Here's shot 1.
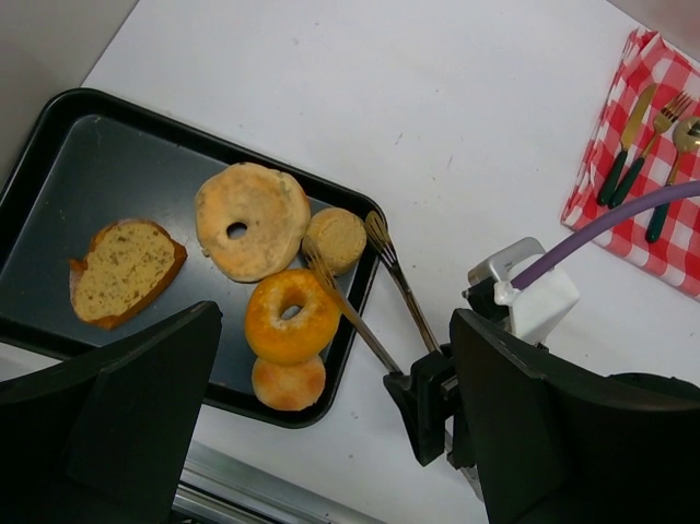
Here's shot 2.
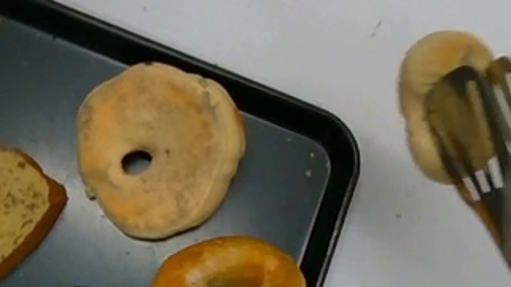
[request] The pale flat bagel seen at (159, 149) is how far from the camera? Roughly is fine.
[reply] Roughly 392mm.
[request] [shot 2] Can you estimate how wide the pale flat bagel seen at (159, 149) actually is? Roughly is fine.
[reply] Roughly 106mm.
